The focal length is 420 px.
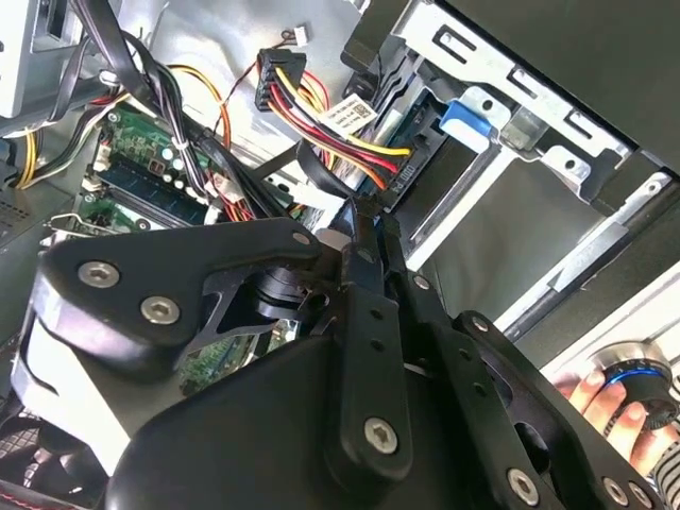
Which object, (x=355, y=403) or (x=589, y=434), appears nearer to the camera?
(x=355, y=403)

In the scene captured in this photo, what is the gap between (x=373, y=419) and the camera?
0.07m

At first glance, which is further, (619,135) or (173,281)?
(619,135)

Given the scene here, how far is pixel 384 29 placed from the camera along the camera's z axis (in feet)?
0.38

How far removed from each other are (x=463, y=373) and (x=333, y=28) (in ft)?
0.81

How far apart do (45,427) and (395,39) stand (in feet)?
1.25

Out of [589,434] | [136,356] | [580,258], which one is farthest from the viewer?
[580,258]

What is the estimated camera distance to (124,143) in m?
0.30

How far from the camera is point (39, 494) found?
0.29 m

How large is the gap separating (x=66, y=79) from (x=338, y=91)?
158mm

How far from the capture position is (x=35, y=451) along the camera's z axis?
31.2 cm

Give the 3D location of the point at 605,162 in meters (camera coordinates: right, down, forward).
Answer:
(0.086, -0.029, 0.134)

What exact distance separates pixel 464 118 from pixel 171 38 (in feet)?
0.75

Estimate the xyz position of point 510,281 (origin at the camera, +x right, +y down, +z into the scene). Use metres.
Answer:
(0.087, 0.014, 0.211)

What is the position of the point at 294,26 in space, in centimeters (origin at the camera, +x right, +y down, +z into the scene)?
(-2.7, -14.5, 26.7)

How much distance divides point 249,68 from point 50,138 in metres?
0.16

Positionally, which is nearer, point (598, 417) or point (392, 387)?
point (392, 387)

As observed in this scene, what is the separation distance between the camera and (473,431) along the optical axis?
72 millimetres

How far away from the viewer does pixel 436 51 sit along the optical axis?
0.385 feet

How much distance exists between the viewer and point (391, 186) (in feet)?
0.50

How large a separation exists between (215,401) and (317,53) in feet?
0.85

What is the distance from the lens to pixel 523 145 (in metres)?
0.15

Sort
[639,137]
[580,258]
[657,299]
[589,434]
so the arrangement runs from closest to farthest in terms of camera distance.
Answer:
1. [589,434]
2. [639,137]
3. [580,258]
4. [657,299]
